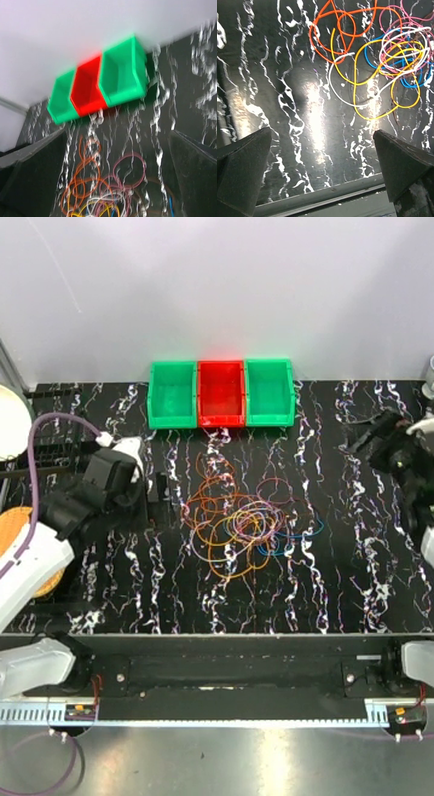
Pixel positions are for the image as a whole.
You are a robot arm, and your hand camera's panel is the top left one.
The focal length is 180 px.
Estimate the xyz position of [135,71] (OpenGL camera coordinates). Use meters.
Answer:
(0.069, 0.092, -0.441)

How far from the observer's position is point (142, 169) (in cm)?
39.0

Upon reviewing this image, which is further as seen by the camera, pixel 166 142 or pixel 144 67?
pixel 144 67

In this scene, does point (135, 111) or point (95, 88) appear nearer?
point (135, 111)

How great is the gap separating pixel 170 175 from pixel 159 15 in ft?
1.293

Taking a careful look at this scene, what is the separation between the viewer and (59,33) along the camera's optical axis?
53.8 cm

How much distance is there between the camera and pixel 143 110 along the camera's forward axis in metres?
0.466

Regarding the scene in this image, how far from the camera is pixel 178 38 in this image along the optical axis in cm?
50.4

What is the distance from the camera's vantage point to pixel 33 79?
747 millimetres

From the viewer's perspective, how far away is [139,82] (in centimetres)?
44.3

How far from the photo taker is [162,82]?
1.533 ft

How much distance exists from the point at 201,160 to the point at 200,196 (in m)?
0.020

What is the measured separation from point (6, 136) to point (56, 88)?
421 mm

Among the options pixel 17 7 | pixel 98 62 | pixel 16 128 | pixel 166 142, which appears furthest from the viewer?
pixel 16 128

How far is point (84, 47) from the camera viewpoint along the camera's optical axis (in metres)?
0.573

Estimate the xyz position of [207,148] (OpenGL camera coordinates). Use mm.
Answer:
(56, -23, -96)

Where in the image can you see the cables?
(104, 194)

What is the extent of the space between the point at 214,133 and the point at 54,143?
320mm
